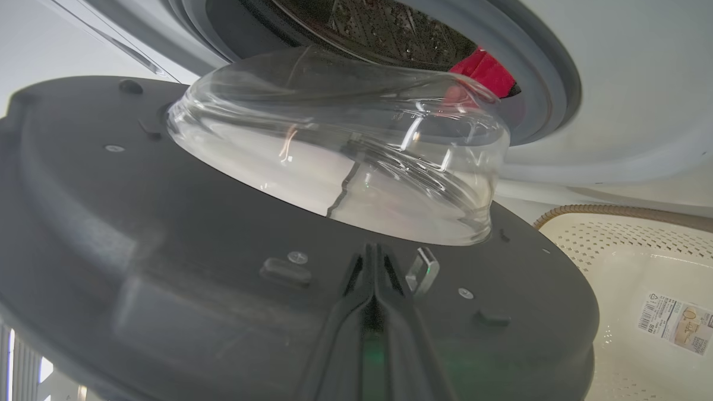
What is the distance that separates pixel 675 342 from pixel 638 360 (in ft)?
0.175

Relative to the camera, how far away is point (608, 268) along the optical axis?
41.0cm

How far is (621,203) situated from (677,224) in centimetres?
6.2

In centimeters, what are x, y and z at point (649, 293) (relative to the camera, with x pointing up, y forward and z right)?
(-13.7, 39.6, 42.8)

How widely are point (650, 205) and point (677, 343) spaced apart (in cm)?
20.8

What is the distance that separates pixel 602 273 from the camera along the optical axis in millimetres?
414

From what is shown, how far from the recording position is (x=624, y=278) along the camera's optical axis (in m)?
0.411

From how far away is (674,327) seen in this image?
35.3 cm

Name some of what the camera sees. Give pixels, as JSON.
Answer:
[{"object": "washing machine", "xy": [609, 79]}]

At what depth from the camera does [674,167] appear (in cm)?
21.2

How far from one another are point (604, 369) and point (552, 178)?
279mm

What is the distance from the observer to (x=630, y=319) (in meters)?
0.406

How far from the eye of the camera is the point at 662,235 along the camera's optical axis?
0.331m

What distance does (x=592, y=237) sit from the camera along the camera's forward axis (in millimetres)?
401

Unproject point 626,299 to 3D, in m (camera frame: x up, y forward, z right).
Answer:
(-0.150, 0.414, 0.409)
